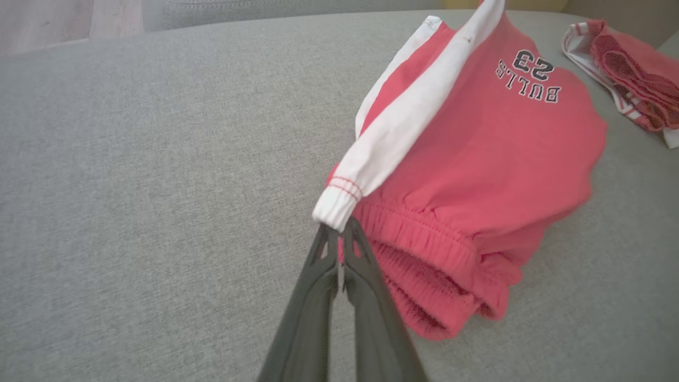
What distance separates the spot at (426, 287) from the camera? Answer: 12.1 cm
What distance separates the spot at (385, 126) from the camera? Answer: 10.9 cm
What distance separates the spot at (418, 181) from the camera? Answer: 12.5 cm
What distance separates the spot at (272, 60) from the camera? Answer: 23.3 cm
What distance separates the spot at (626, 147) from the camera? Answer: 23.8 cm
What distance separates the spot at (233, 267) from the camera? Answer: 14.0 cm
